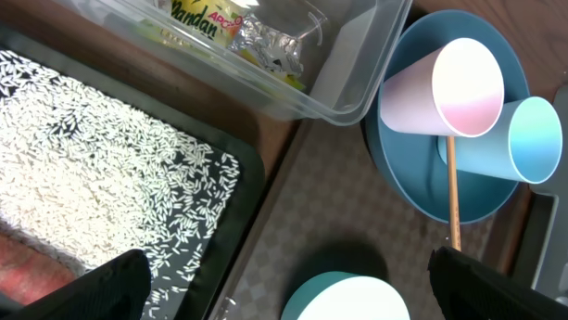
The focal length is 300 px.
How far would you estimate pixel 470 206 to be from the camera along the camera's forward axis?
0.30 m

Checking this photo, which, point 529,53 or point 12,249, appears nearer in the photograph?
point 12,249

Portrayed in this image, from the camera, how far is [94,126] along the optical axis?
218 millimetres

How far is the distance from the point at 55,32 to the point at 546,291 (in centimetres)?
52.8

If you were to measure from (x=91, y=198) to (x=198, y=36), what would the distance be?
0.481 feet

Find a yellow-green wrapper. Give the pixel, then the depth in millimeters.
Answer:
(207, 23), 234 millimeters

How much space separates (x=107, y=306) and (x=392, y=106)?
0.26 meters

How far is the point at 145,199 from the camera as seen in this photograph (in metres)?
0.23

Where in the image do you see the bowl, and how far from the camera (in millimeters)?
(350, 301), 244 millimeters

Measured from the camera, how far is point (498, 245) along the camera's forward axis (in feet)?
1.20

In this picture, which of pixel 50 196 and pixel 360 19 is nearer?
pixel 50 196

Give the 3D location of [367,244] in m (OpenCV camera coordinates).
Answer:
(0.084, 0.085, 0.301)

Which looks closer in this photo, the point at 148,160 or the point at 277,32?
the point at 148,160

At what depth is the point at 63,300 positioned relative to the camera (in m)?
0.06

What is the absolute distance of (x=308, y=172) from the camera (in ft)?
0.91

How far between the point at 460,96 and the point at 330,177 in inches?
5.32

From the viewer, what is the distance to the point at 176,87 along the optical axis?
0.24 m

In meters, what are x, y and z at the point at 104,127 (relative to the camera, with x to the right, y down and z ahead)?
(-0.132, -0.024, 0.220)

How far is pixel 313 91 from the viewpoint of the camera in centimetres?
27.4
